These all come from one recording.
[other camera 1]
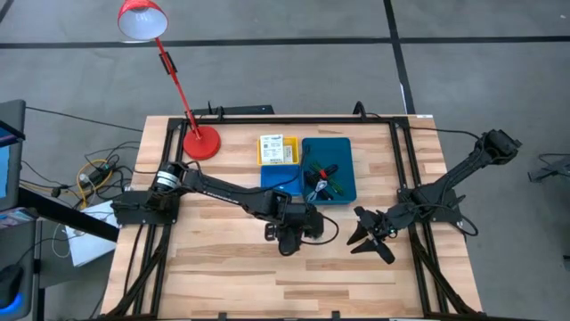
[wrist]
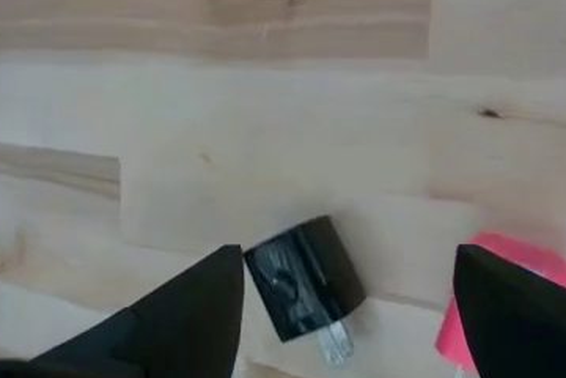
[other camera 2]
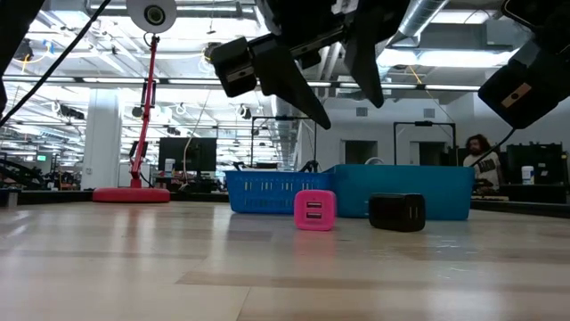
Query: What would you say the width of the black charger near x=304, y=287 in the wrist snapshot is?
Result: 3.8 centimeters
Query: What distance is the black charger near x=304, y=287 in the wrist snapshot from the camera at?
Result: 18.7 centimeters
